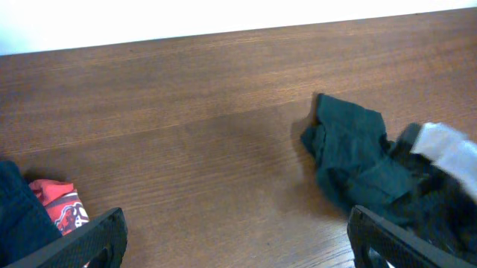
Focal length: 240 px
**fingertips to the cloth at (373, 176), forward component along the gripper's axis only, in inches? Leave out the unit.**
10.1

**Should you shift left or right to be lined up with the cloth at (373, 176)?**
right

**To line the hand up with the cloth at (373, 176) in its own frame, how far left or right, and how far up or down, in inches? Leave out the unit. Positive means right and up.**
[8.7, -6.5]

